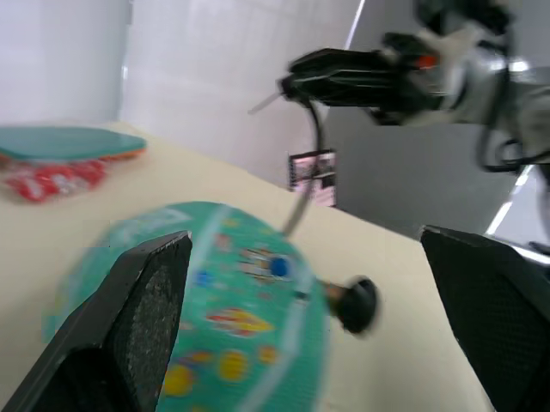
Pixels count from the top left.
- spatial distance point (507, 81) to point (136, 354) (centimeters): 29.1
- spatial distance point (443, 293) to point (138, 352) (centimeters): 7.5
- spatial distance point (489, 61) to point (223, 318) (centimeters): 24.5
